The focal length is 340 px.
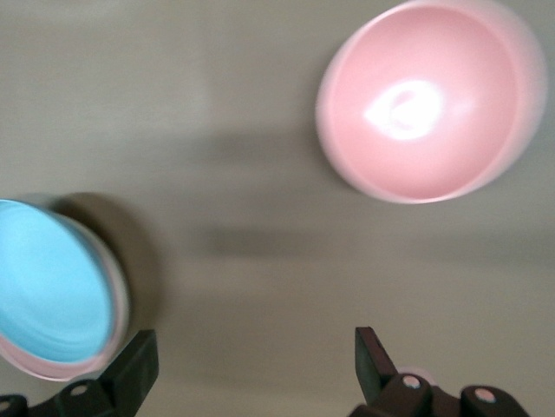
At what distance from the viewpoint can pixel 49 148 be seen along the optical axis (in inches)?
14.59

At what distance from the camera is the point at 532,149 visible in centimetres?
26.8

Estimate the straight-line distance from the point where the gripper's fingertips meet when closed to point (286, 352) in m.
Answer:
0.217

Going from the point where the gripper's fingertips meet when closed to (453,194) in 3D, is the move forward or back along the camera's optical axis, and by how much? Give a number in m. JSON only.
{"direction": "forward", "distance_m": 0.076}

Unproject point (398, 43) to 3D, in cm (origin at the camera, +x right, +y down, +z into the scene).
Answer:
(8.7, -12.1, 24.4)

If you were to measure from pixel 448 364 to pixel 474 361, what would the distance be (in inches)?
0.91

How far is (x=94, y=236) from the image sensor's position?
357 millimetres

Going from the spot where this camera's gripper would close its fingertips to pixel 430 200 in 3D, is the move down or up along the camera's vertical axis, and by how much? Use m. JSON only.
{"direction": "up", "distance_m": 0.067}

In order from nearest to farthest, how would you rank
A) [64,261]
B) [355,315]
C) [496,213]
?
[496,213], [355,315], [64,261]

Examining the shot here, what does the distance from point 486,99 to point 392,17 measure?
89 millimetres

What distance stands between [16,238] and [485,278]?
473 mm

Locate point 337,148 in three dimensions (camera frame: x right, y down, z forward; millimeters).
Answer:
(44, -47, 254)

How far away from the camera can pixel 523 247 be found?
28.5 centimetres

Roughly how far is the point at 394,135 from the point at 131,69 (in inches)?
10.15

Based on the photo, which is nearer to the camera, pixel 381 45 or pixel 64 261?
pixel 381 45

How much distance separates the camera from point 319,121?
0.295 meters

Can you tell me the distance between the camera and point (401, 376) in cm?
10.7

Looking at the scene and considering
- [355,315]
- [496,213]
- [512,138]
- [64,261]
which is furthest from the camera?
[64,261]

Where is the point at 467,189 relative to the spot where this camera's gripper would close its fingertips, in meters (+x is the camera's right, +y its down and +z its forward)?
(0.144, -0.074, 0.072)

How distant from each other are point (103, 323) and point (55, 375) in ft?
0.287

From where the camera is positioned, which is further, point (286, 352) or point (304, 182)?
point (286, 352)

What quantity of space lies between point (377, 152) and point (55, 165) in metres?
0.346

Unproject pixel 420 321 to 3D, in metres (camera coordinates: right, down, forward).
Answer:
(0.135, 0.106, 0.320)

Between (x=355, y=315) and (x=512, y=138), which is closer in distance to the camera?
(x=512, y=138)

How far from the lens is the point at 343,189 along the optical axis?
30.8 cm

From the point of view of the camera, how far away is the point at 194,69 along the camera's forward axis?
1.030 feet

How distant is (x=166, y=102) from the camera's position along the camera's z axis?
0.328m
